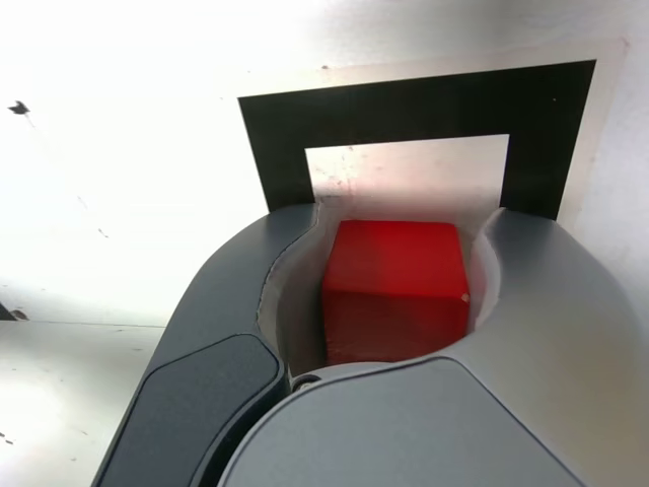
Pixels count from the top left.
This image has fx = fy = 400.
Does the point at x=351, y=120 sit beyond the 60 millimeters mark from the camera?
Yes.
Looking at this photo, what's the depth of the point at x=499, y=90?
Approximately 108 millimeters.
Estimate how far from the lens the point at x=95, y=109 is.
Depth: 131 millimeters.
